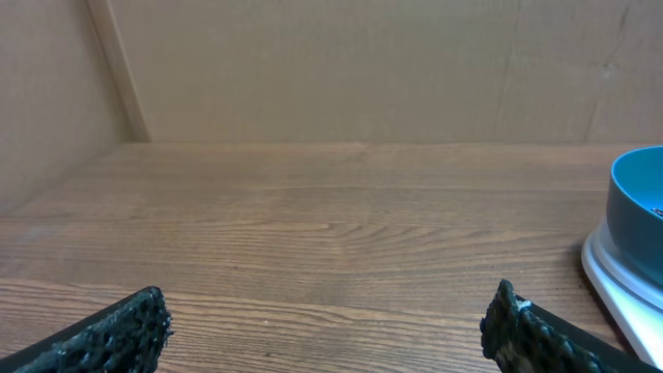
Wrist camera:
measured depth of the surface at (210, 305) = 31.2 cm
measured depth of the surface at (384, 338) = 27.2 cm
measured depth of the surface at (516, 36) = 50.4 cm
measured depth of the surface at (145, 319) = 8.5 cm
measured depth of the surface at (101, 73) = 64.1 cm
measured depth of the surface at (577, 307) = 28.4 cm
